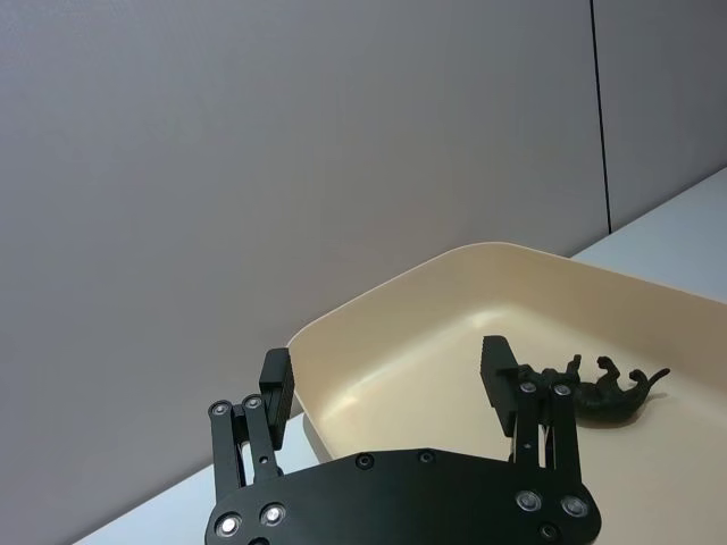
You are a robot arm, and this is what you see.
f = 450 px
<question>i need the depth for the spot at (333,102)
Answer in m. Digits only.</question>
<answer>0.362</answer>
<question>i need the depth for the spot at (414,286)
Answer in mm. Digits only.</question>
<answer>433</answer>
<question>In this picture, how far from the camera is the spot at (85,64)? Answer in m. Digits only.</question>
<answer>0.281</answer>
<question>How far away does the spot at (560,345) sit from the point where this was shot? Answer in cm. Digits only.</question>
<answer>39.0</answer>
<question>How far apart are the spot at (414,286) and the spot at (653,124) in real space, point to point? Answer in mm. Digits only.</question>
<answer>381</answer>
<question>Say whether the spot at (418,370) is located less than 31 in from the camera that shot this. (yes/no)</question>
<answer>yes</answer>
